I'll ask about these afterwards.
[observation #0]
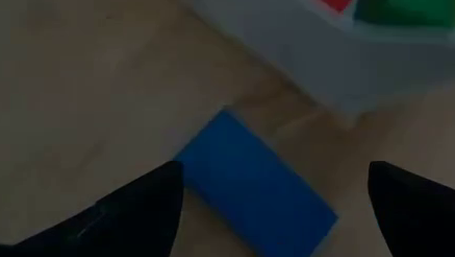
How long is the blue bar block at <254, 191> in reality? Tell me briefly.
It's about 0.06 m long.
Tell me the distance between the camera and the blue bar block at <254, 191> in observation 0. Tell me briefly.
Roughly 0.13 m from the viewpoint.
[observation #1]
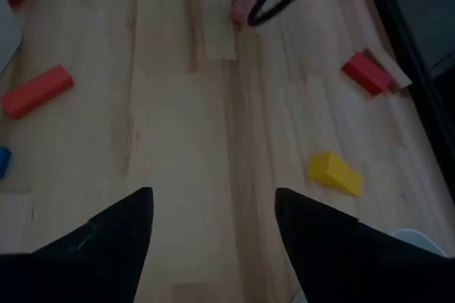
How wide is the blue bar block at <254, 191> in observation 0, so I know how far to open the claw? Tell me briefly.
About 0.03 m across.
